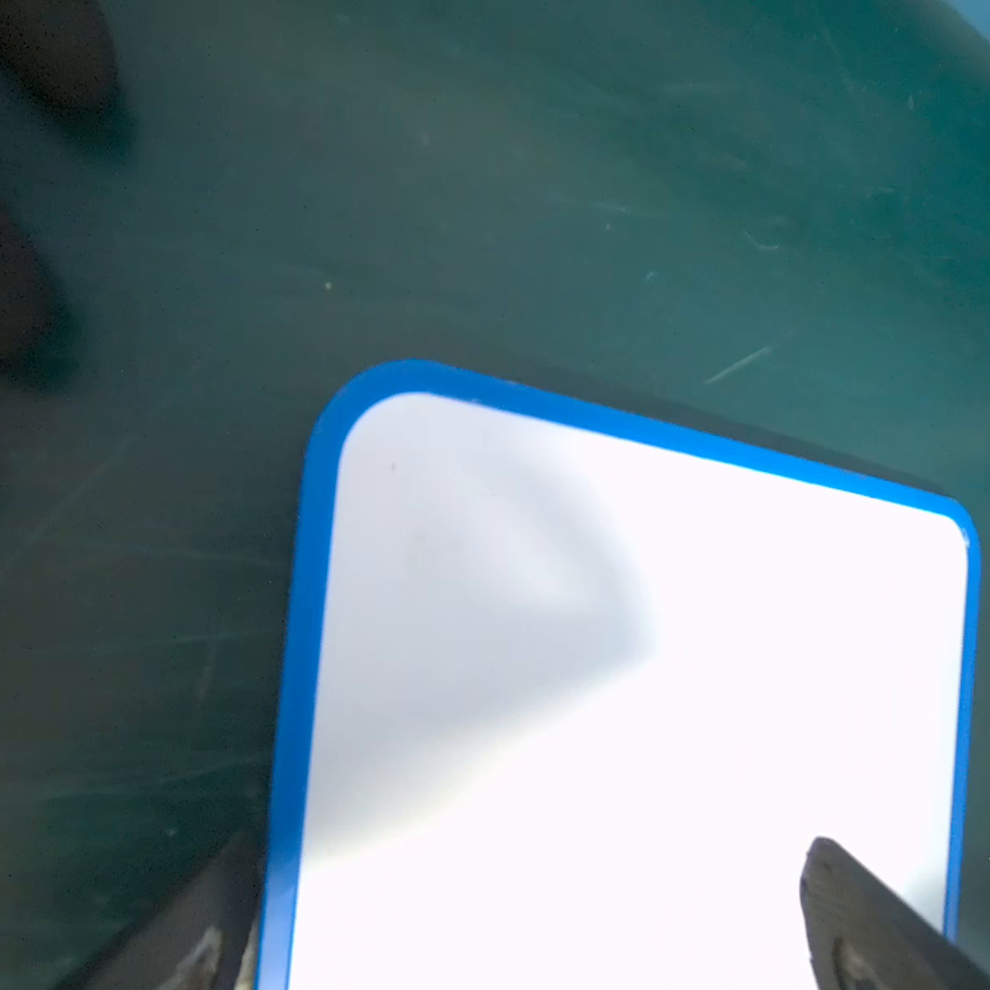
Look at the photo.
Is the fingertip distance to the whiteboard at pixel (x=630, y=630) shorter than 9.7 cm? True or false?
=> true
